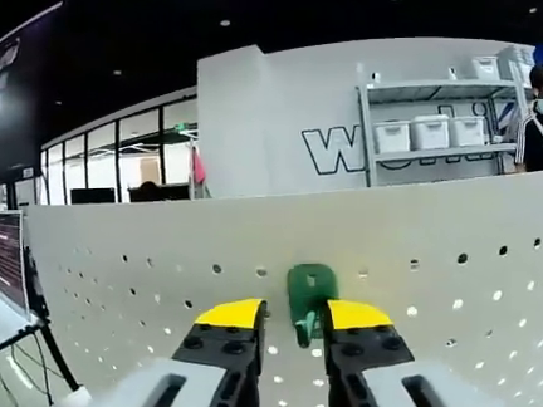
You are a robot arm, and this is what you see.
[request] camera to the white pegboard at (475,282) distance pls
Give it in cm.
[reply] 10.3 cm
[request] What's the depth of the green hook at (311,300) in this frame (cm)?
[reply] 12.6 cm
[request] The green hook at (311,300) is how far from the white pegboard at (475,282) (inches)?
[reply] 3.4 in
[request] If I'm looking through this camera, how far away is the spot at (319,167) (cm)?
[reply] 255.0 cm
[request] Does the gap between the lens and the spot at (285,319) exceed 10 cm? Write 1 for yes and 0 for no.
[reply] 1
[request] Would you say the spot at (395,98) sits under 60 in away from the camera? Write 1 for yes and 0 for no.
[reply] 0
